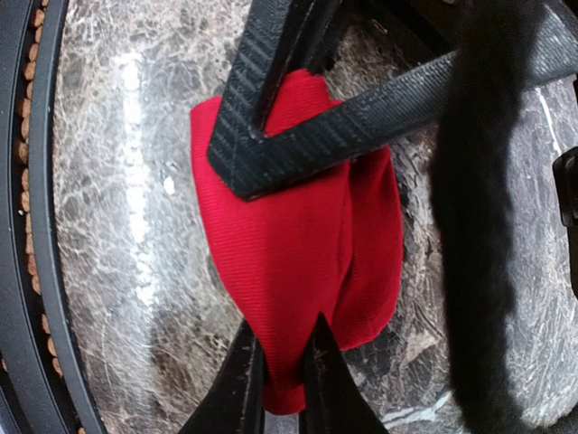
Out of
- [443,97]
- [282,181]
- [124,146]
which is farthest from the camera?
[124,146]

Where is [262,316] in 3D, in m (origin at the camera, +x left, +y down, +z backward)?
(0.004, 0.022, -0.066)

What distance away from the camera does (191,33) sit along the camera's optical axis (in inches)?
3.53

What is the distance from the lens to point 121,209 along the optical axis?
88mm

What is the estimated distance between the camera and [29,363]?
82mm

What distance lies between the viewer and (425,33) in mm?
67

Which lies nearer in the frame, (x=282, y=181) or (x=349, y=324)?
(x=282, y=181)

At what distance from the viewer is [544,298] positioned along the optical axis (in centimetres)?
12.0

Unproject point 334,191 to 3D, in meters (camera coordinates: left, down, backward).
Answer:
(-0.012, -0.006, -0.070)

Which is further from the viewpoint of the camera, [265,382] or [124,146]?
[124,146]

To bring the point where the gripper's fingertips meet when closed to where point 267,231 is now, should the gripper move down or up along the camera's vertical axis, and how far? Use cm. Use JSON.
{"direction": "up", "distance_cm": 2.7}

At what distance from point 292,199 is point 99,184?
0.207ft

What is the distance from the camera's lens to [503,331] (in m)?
0.12

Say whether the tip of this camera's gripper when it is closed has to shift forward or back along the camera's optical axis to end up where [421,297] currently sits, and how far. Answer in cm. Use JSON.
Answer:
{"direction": "forward", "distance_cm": 2.5}

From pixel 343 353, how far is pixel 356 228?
1.78 inches

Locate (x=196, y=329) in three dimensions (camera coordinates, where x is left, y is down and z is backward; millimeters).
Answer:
(27, 36, -93)

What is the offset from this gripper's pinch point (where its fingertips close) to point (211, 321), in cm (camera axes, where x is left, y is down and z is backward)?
(2.3, 0.3, -1.3)

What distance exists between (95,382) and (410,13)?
0.15 metres

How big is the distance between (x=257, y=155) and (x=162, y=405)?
0.09 meters

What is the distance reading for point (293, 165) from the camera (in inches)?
2.49

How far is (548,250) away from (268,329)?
0.15 metres

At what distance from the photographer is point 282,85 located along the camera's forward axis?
6.4 cm

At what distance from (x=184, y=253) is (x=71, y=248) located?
0.04 metres

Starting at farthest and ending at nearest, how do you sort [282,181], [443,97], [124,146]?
[124,146] → [282,181] → [443,97]

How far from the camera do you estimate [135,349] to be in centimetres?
8.9

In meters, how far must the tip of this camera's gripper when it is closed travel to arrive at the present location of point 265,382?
0.02
